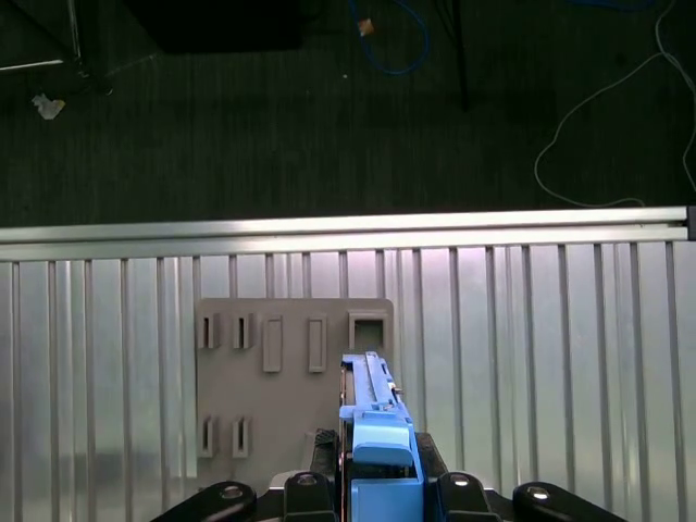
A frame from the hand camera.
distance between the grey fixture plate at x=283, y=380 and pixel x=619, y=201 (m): 1.272
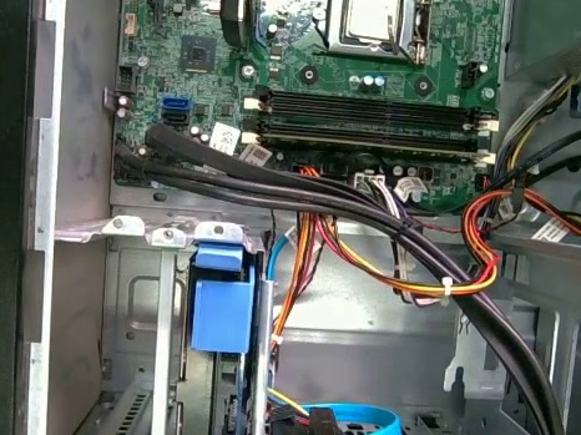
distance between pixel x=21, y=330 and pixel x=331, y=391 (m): 0.235
